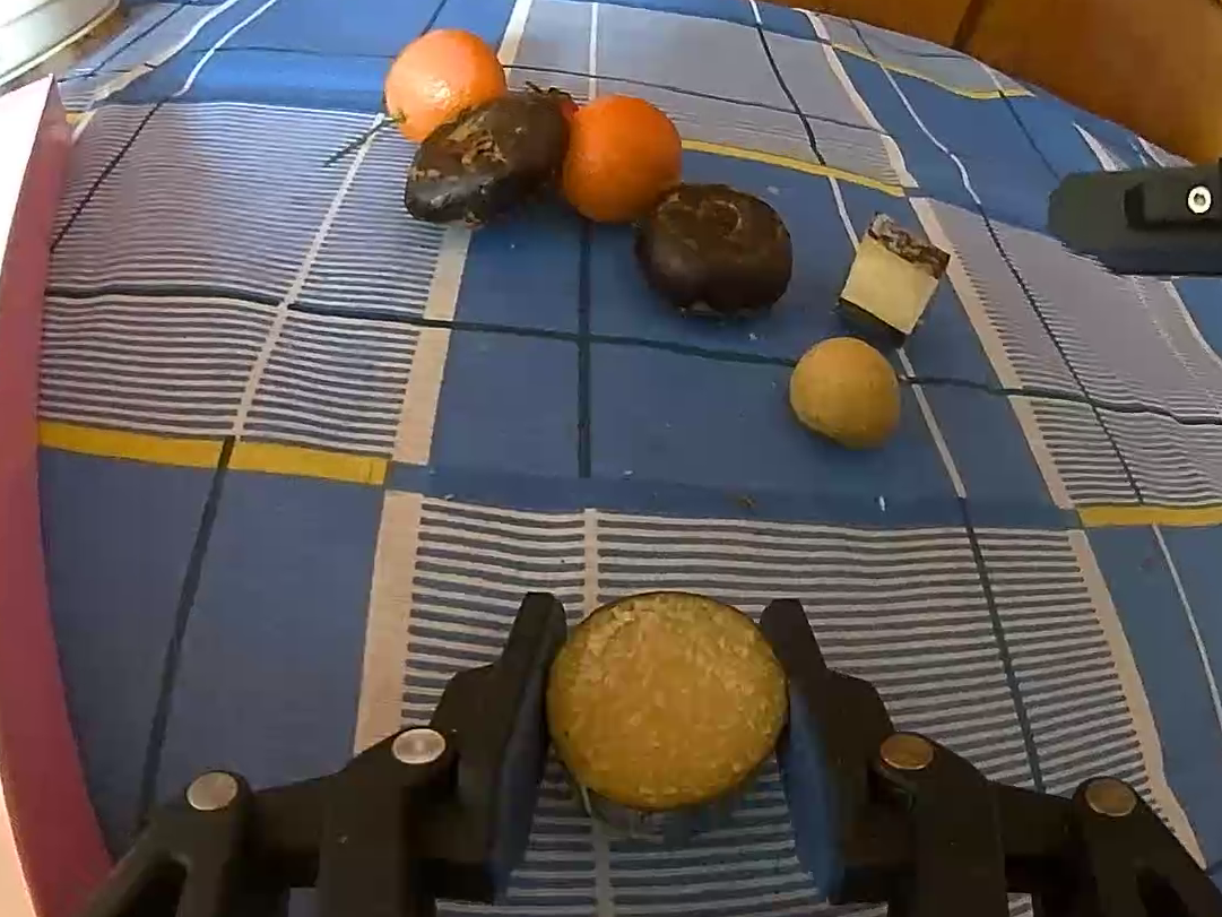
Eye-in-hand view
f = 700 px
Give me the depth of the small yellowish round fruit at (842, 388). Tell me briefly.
Approximately 15.6cm.

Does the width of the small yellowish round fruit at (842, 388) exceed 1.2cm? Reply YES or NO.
YES

